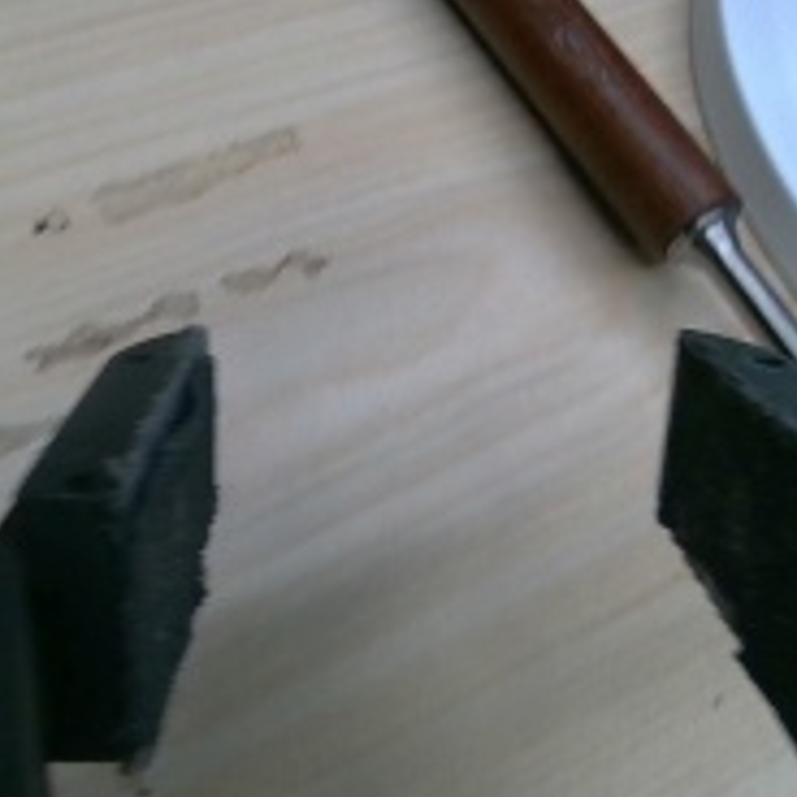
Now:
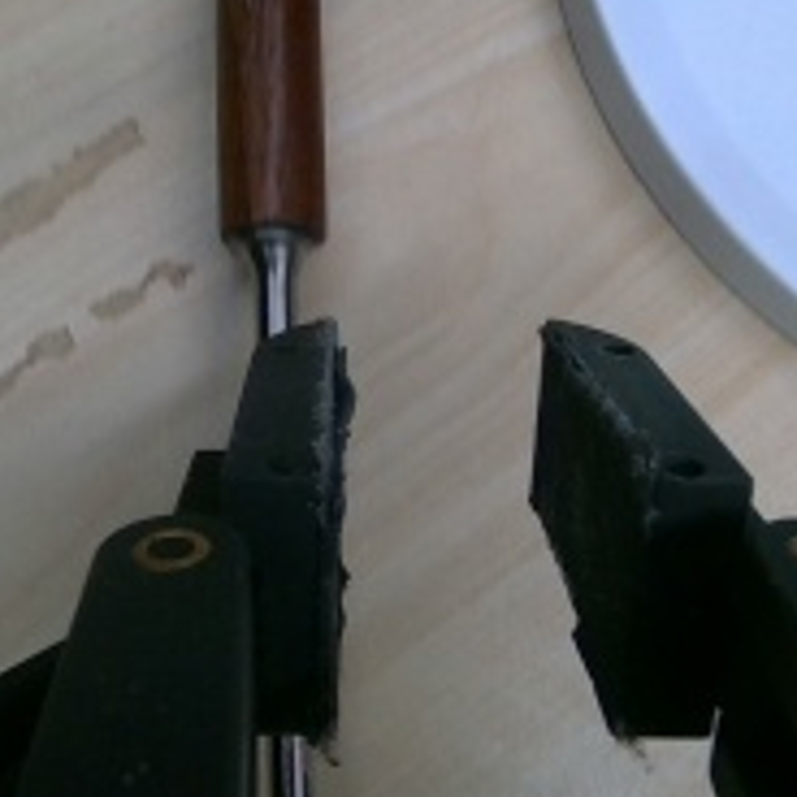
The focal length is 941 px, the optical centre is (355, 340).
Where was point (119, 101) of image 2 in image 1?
[281, 112]
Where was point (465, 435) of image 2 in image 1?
[584, 466]
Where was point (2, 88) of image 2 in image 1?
[175, 83]
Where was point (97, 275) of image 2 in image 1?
[233, 252]
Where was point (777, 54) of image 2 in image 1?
out of view
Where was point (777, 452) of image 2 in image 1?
out of view
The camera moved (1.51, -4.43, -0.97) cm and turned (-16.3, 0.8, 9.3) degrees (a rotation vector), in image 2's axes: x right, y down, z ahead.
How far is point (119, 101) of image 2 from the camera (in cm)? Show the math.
Match in image 1: (281, 112)
Lens distortion: small
With the camera's turn undone = (281, 112) rotated by (16.3, -0.8, -9.3) degrees = (194, -182)
Shift in y = -182 − 101 = -283 px
Pixels from centre = -182 − 340 = -522 px
Depth = (focal length × move down − pixels from centre × move ahead) ÷ shift = (941 × (-4.43) − (-522) × (-0.97)) ÷ (-283) = (-4168.63 − 506.34) ÷ (-283) = -4674.97 ÷ (-283) = 16.5 cm
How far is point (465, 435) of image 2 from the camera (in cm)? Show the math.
Match in image 1: (584, 466)
Lens distortion: small
With the camera's turn undone = (584, 466) rotated by (16.3, -0.8, -9.3) degrees = (567, 160)
Shift in y = 160 − 435 = -275 px
Pixels from centre = 160 − 340 = -180 px
Depth = (focal length × move down − pixels from centre × move ahead) ÷ shift = (941 × (-4.43) − (-180) × (-0.97)) ÷ (-275) = (-4168.63 − 174.6) ÷ (-275) = -4343.23 ÷ (-275) = 15.8 cm
